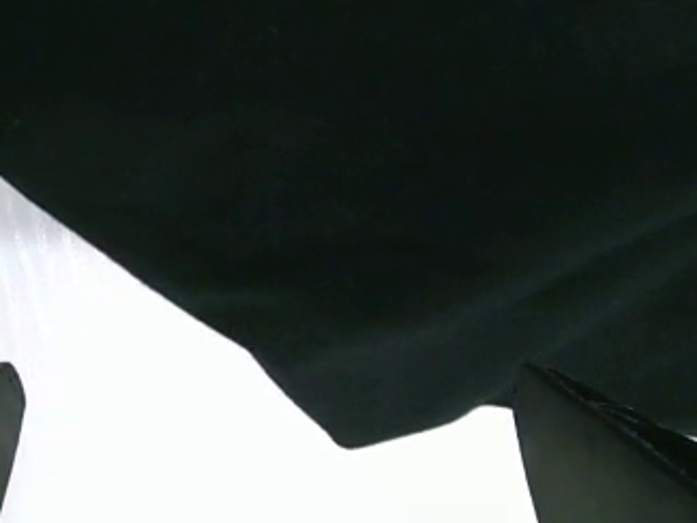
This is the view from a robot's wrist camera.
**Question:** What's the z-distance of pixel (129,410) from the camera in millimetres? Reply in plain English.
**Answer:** About 220 mm from the camera.

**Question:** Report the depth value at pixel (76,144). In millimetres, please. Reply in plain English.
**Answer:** Close to 161 mm.

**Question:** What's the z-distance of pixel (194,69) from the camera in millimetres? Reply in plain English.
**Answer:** The depth is 152 mm.

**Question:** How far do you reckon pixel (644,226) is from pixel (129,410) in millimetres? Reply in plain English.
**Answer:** 134 mm or so.

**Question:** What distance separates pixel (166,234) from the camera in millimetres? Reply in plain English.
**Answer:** Estimated at 177 mm.

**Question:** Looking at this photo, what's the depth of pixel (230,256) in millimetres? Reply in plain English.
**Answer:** It's 182 mm away.

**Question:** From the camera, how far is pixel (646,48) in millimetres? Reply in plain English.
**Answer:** The camera is 159 mm from pixel (646,48).

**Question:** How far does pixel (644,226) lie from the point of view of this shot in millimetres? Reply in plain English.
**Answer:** Roughly 183 mm from the viewpoint.

